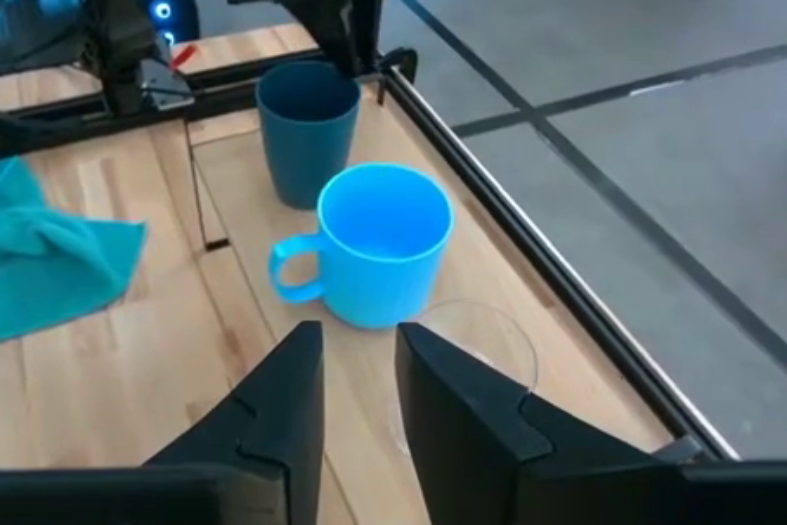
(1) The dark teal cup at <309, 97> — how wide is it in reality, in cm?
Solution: 6.7 cm.
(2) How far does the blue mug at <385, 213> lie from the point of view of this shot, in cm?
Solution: 41.2 cm.
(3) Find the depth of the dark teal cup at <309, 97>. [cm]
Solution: 45.6 cm.
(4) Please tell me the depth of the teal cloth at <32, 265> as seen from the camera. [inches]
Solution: 23.9 in.
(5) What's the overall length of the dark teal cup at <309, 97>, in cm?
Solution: 11.6 cm.
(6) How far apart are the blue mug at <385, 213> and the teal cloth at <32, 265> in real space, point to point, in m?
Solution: 0.409 m.
